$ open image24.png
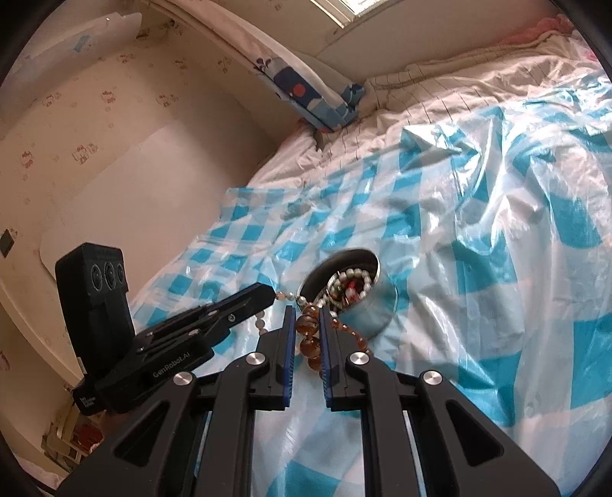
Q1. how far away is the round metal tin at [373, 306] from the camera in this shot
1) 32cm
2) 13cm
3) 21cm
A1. 3) 21cm

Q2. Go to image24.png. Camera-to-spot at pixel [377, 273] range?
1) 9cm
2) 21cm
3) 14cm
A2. 2) 21cm

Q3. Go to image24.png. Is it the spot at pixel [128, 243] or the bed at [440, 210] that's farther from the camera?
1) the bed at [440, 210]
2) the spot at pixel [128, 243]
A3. 2) the spot at pixel [128, 243]

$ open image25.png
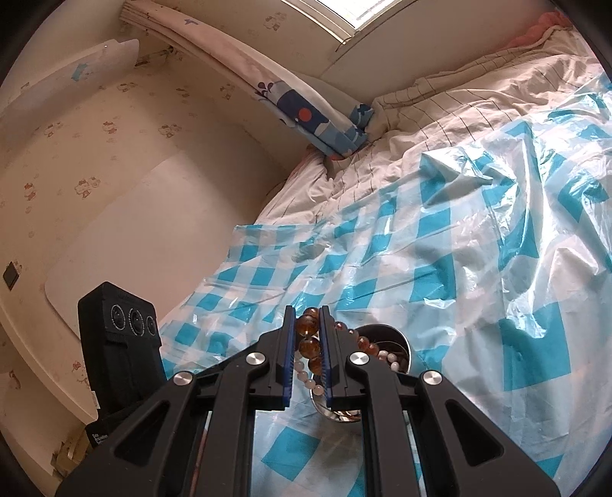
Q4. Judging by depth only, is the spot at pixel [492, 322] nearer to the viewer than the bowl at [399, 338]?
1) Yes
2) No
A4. 1) Yes

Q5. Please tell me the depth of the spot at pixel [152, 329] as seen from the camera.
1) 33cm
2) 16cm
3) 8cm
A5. 2) 16cm

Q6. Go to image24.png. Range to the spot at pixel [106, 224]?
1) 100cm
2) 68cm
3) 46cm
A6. 2) 68cm

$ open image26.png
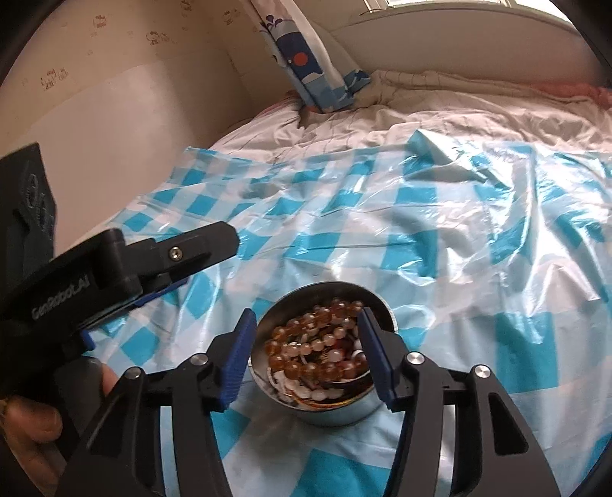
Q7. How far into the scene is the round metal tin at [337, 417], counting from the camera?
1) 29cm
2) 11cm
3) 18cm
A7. 2) 11cm

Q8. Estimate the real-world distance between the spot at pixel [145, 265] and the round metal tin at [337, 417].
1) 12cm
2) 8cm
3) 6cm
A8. 1) 12cm

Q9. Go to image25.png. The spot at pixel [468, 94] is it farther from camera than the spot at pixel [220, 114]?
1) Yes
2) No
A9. 2) No

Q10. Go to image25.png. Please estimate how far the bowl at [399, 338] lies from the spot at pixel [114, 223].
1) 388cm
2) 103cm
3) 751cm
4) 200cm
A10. 2) 103cm

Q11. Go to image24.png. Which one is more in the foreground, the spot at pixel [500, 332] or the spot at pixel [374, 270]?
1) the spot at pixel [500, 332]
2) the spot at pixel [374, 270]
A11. 1) the spot at pixel [500, 332]

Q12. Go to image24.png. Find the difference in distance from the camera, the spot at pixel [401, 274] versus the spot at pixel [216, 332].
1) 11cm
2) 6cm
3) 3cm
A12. 1) 11cm

